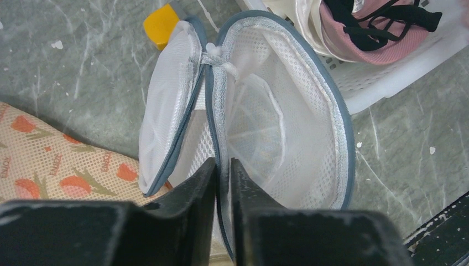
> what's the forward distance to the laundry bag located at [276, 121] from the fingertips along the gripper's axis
Looks like 11 centimeters.
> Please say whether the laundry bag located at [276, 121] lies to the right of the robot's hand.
yep
